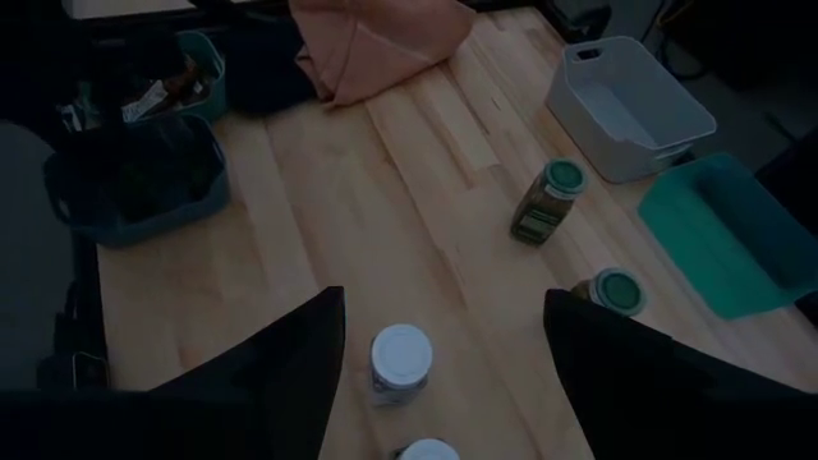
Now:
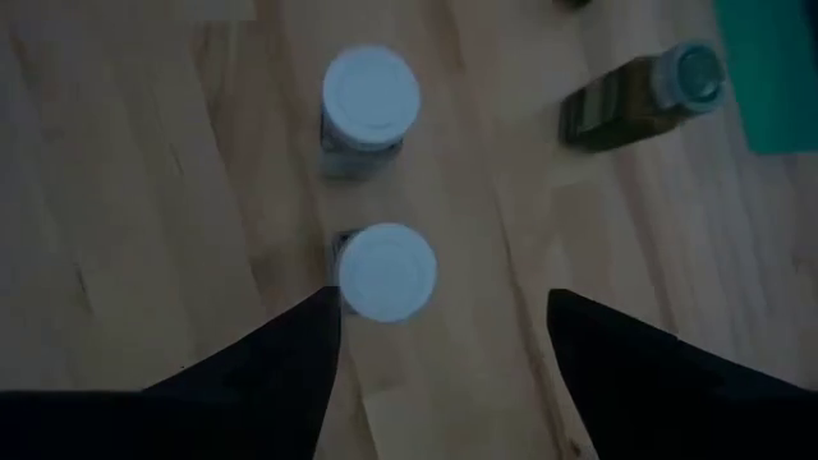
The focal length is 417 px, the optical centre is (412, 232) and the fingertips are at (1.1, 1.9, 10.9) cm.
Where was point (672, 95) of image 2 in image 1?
[606, 306]
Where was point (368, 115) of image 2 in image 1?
[401, 368]
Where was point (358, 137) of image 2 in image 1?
[397, 382]
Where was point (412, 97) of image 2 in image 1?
[426, 350]
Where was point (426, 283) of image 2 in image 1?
out of view
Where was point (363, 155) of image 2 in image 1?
[402, 390]
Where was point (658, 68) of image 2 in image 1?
[591, 287]
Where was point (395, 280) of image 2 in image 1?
out of view
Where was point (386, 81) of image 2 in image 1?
[409, 343]
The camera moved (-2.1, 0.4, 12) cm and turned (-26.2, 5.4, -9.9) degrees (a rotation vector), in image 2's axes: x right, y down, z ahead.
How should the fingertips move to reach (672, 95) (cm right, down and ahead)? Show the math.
Match in image 1: (606, 306)
Lens distortion: small
With the camera's turn undone = (606, 306) rotated by (26.2, -5.4, 9.9) degrees = (562, 142)
Disparity in x = 562 − 672 = -110 px
Pixels from centre = 562 − 412 = 150 px
Depth = (focal length × move right − pixels from centre × move ahead) ÷ disparity = (417 × (-2.1) − 150 × 12) ÷ (-110) = (-875.7 − 1800) ÷ (-110) = -2675.7 ÷ (-110) = 24.3 cm
Right of the camera ≈ 15.3 cm
Down from the camera ≈ -8.1 cm
From the fingertips = (right, down, depth) − fingertips = (15.3, -8.1, 24.3) − (1.1, 1.9, 10.9) = (14.2, -10.0, 13.4) cm
Between the fingers? no
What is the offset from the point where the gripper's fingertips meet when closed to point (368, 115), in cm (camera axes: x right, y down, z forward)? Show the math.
Match in image 1: (401, 368)
Lens distortion: small
With the camera's turn undone = (401, 368) rotated by (26.2, -5.4, 9.9) degrees = (356, 166)
Disparity in y = 166 − 115 = 51 px
Pixels from centre = 166 − 232 = -66 px
Depth = (focal length × move down − pixels from centre × move ahead) ÷ disparity = (417 × 0.4 − (-66) × 12) ÷ 51 = (166.8 − (-792)) ÷ 51 = 958.8 ÷ 51 = 18.8 cm
Right of the camera = (x − centre x) × depth ÷ focal length = (368 − 412) × 18.8 ÷ 417 = -2.0 cm
Down from the camera = (y − centre y) × depth ÷ focal length = (115 − 232) × 18.8 ÷ 417 = -5.3 cm
From the fingertips = (right, down, depth) − fingertips = (-2.0, -5.3, 18.8) − (1.1, 1.9, 10.9) = (-3.1, -7.2, 7.9) cm
Between the fingers? no
